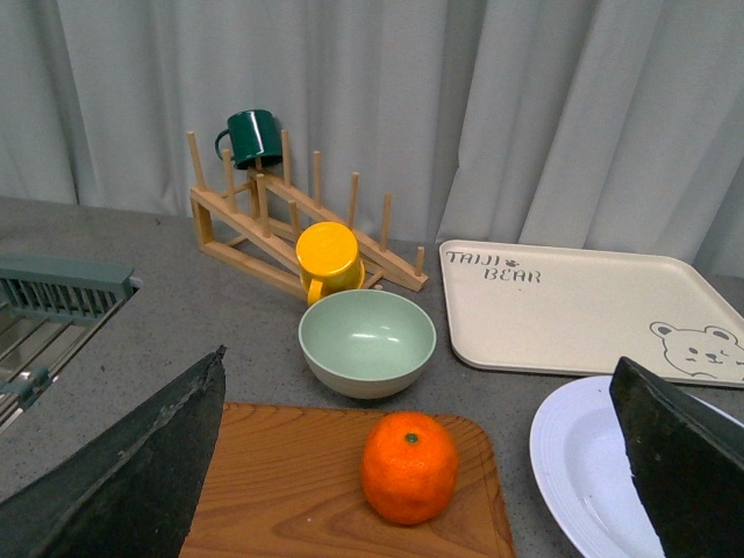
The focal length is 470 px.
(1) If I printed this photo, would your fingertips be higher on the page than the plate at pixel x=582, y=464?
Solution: Yes.
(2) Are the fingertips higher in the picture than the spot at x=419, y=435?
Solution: Yes.
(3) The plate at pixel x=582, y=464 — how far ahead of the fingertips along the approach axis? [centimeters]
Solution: 18.7 cm.
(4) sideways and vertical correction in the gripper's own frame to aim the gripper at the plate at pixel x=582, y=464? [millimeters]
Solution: Right 171 mm; down 263 mm.
